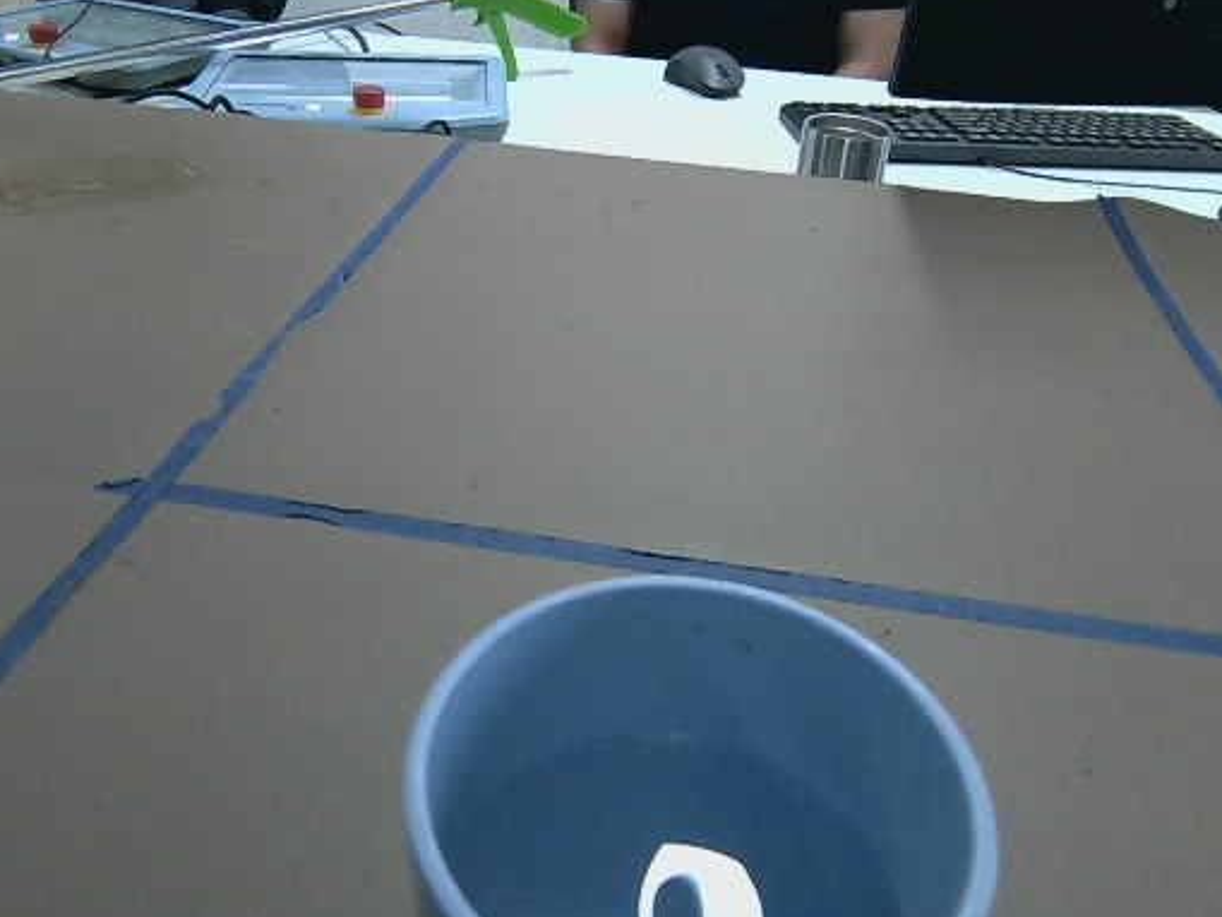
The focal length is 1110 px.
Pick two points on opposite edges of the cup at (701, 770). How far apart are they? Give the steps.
True span ~ 7.7 cm
Edge pixels: (406, 770), (980, 770)
Span in the image = 980 - 406 = 574 px
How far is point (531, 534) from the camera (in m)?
0.362
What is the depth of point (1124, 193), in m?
1.005
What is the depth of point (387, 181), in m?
0.639
